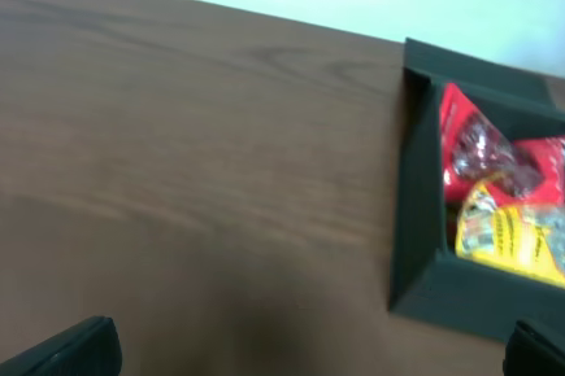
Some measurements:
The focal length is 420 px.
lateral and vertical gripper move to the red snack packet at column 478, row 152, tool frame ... right by 13.2 cm, down by 4.5 cm
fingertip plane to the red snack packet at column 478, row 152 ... 24.1 cm
